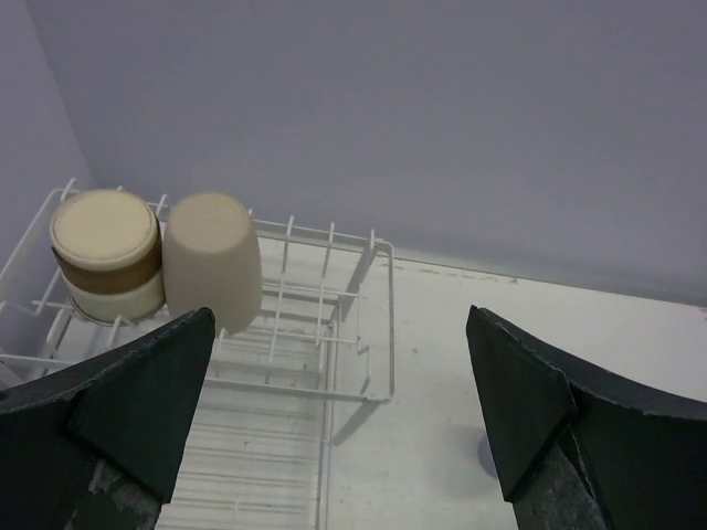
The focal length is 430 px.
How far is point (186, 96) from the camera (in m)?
0.522
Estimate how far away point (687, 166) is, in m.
0.585
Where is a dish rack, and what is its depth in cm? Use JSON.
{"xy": [301, 326], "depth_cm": 61.7}
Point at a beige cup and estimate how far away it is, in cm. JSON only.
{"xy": [212, 269], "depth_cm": 28.3}
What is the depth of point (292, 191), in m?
0.655
